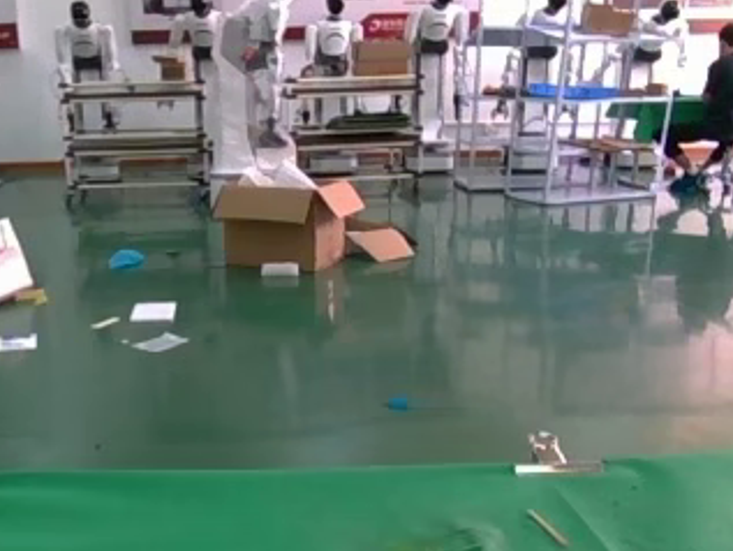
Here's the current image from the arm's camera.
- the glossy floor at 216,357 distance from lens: 3.20 metres
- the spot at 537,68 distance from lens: 5.72 metres
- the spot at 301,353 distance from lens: 3.27 metres
